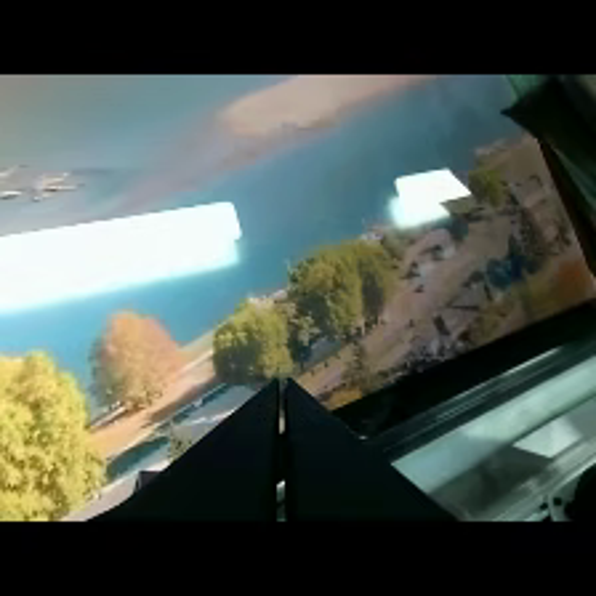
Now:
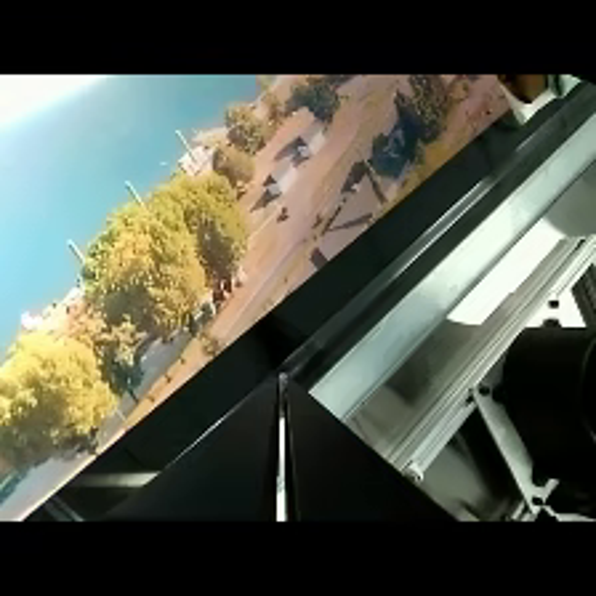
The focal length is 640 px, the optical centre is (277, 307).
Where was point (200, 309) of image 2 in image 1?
[355, 328]
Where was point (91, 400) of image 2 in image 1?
[277, 357]
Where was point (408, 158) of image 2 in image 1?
[513, 280]
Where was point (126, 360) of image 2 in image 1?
[303, 341]
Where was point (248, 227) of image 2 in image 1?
[396, 288]
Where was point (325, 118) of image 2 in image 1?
[457, 239]
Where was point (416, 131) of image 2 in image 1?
[521, 264]
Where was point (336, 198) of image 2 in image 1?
[457, 289]
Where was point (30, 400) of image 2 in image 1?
[243, 340]
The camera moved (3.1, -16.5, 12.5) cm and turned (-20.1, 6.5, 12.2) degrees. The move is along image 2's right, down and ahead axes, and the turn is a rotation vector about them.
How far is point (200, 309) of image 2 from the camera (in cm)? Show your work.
In image 1: (355, 328)
Lens distortion: small
With the camera's turn undone = (355, 328) rotated by (20.1, -6.5, -12.2) degrees = (262, 88)
Disparity in y = 88 − 309 = -221 px
Pixels from centre = 88 − 307 = -219 px
Depth = (focal length × move down − pixels from centre × move ahead) ÷ disparity = (640 × (-16.5) − (-219) × 12.5) ÷ (-221) = (-10560 − (-2737.5)) ÷ (-221) = -7822.5 ÷ (-221) = 35.4 cm
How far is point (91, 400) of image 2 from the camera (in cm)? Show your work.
In image 1: (277, 357)
Lens distortion: small
With the camera's turn undone = (277, 357) rotated by (20.1, -6.5, -12.2) degrees = (189, 136)
Disparity in y = 136 − 400 = -264 px
Pixels from centre = 136 − 307 = -171 px
Depth = (focal length × move down − pixels from centre × move ahead) ÷ disparity = (640 × (-16.5) − (-171) × 12.5) ÷ (-264) = (-10560 − (-2137.5)) ÷ (-264) = -8422.5 ÷ (-264) = 31.9 cm
